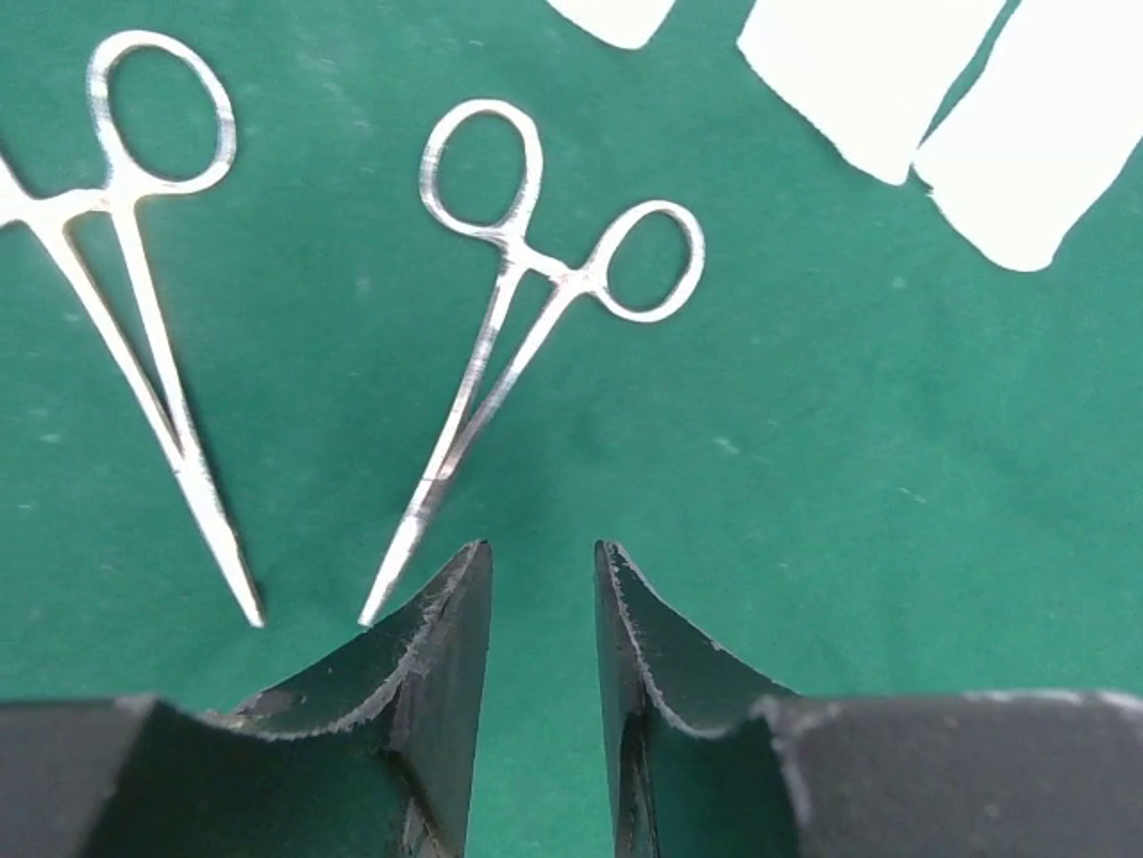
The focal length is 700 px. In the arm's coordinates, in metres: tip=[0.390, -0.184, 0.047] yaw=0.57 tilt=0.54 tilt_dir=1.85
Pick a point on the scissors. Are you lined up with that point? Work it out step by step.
Scissors: pixel (584, 281)
Going straight down, the gripper lands at: (528, 493)
Gap right in the picture ≈ 0.015 m
Gap up in the picture ≈ 0.052 m
Picture right, in the arm's axes = (cos(yaw), sin(yaw)) = (cos(0.57), sin(0.57)) = (0.842, 0.540)
Picture up, in the arm's axes = (-sin(yaw), cos(yaw)) = (-0.540, 0.842)
Move = gap right × picture right + gap up × picture up = 0.015 × (0.842, 0.540) + 0.052 × (-0.540, 0.842) = (-0.015, 0.052) m
Target = tip + move = (0.390, -0.184) + (-0.015, 0.052) = (0.375, -0.132) m
Distance to move = √((-0.015)² + 0.052²) = 0.054 m
Lined up (within 0.02 m)? 0.054 ≥ 0.02, so no
